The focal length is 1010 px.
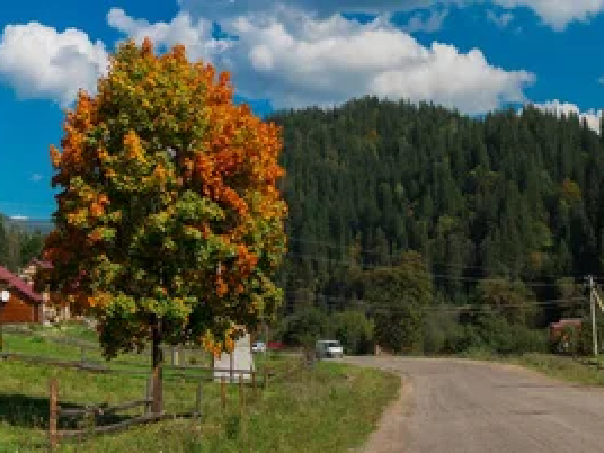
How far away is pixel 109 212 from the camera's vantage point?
2353 centimetres

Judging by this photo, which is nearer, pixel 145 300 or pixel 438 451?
pixel 438 451

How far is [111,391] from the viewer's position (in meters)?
38.8

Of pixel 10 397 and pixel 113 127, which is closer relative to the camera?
pixel 113 127

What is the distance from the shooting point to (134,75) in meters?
23.9

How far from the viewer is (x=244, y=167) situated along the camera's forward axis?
80.1 feet

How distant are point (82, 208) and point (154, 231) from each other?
181 centimetres

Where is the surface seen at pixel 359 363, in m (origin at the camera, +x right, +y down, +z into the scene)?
(4.37, 10.49, 77.22)

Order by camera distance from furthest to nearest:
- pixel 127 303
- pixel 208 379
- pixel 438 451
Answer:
pixel 208 379 → pixel 127 303 → pixel 438 451

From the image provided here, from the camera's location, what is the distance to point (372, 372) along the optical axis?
59.1m

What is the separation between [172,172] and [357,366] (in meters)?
49.1

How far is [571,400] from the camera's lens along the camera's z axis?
33.2 m

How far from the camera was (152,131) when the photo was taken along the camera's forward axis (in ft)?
78.1

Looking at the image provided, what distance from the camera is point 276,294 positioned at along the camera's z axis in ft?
86.6

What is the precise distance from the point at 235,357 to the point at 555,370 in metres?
21.2

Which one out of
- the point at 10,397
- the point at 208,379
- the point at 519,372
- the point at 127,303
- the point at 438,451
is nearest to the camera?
the point at 438,451

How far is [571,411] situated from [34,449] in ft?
49.9

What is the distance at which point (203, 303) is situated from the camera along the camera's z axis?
25.1m

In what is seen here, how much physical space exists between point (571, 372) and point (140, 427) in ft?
119

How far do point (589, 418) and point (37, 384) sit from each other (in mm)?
21843

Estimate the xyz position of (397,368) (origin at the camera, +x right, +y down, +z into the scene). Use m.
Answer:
(6.49, 9.63, 68.69)

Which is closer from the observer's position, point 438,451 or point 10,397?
point 438,451

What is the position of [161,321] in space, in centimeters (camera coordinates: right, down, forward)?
(-352, 236, 2519)
